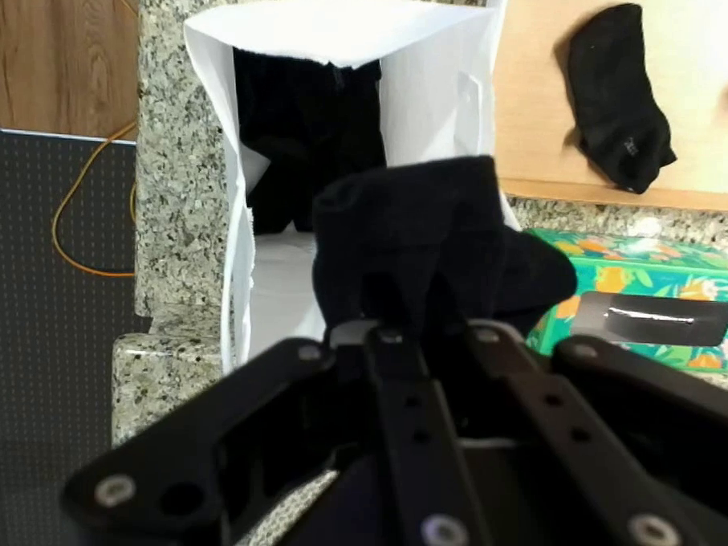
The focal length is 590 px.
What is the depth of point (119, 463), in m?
0.089
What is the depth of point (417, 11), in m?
0.278
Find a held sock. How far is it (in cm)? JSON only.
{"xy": [412, 233], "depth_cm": 14.3}
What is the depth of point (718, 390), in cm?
10.9
